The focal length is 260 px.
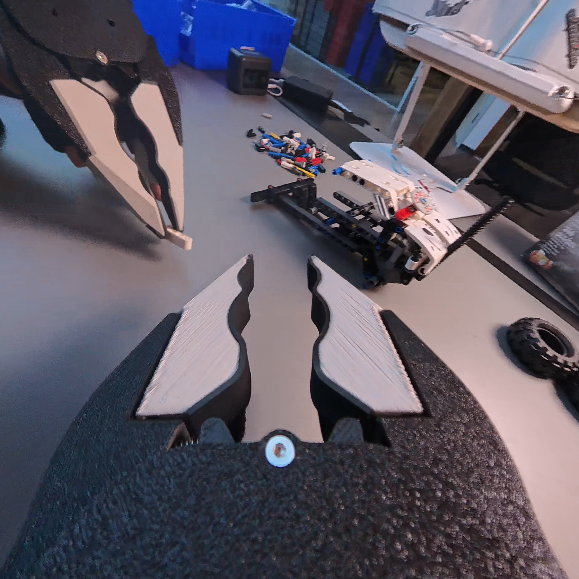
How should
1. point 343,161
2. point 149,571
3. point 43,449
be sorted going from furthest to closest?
point 343,161, point 43,449, point 149,571

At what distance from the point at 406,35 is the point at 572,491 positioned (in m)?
0.506

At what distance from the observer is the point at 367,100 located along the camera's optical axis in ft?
11.429

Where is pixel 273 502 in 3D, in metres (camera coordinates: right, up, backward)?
(-0.003, -0.037, -0.046)

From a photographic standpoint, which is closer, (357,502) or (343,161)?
(357,502)

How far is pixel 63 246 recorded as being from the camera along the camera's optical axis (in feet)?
0.642

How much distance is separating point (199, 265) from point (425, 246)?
181 mm

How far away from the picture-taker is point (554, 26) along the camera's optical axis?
272 mm

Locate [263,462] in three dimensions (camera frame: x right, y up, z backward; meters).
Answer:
(-0.005, -0.033, -0.051)

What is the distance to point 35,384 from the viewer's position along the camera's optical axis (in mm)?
140

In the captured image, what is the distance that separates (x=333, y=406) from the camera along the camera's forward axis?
0.238ft

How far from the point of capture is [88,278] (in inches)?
7.29

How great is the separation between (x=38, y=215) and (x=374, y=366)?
0.911 ft

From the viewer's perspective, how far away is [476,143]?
3.044 m

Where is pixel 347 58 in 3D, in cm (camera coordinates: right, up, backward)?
(90.6, 365.0, -403.4)

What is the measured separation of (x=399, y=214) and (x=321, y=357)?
6.45 inches

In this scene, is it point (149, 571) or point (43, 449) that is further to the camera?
point (43, 449)

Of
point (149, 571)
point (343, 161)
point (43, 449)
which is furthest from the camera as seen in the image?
point (343, 161)

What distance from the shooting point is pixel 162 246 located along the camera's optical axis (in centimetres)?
22.1

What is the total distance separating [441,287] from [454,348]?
0.253ft

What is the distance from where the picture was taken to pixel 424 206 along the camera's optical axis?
0.677 feet

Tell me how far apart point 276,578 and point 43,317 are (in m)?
0.200
